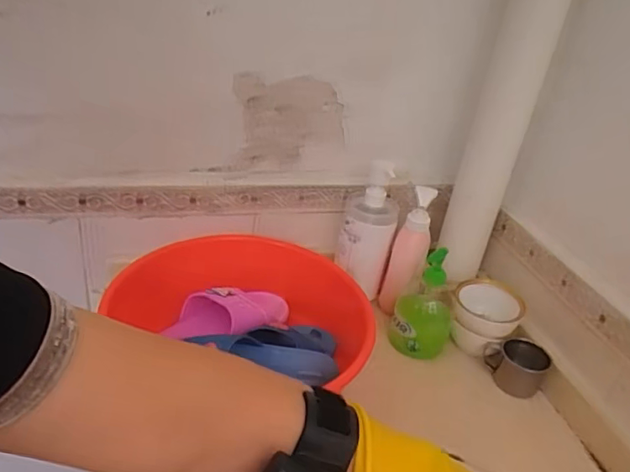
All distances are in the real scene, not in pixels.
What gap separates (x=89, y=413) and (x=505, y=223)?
709mm

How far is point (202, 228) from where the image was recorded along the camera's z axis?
0.808 metres

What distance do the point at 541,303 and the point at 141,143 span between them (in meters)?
0.606

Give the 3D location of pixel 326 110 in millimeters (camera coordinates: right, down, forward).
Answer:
(17, -185, 785)

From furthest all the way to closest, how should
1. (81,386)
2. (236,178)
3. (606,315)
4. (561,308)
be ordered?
(236,178) > (561,308) > (606,315) > (81,386)

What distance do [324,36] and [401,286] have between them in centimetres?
38.0

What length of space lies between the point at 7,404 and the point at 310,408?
0.161 m

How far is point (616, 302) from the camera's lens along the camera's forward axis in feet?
2.127

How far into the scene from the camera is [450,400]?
29.84 inches

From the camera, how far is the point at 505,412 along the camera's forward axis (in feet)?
2.378

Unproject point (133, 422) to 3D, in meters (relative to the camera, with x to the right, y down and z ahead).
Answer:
(-0.092, 0.095, 0.272)

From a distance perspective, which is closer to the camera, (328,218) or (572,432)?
(572,432)

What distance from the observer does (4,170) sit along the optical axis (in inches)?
27.55

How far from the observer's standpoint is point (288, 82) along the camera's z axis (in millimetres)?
755

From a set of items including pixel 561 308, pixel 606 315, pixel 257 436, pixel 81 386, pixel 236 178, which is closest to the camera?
pixel 81 386

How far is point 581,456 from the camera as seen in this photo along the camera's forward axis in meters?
0.661

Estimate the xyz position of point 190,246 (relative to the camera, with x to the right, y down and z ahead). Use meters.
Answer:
(-0.180, 0.015, 0.768)

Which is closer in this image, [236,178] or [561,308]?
[561,308]

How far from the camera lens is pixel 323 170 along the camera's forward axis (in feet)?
2.708

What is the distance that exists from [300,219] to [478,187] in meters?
0.279

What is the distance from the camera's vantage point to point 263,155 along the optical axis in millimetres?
801

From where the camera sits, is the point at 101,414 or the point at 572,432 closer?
the point at 101,414

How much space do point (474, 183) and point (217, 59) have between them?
387 millimetres
